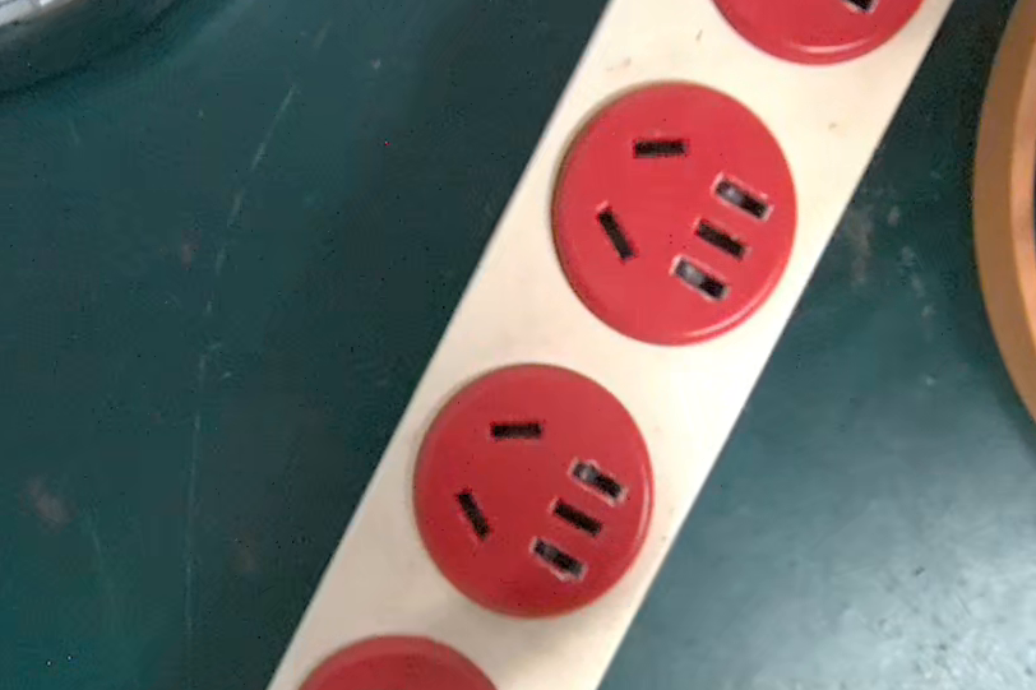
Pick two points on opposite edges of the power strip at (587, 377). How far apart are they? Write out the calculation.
Real size ≈ 4.6 cm
Endpoints: (455, 310), (723, 446)
Size in pixels = √((723 − 455)² + (446 − 310)²) = 301 px
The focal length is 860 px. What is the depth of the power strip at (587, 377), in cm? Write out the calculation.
Distance = focal length × real size ÷ size in pixels = 860 × 4.6 ÷ 301 = 13.1 cm
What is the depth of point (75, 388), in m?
0.158
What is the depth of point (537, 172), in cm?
12.9
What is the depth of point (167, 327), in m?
0.157
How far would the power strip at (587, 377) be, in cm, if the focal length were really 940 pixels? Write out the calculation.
Distance = focal length × real size ÷ size in pixels = 940 × 4.6 ÷ 301 = 14.4 cm
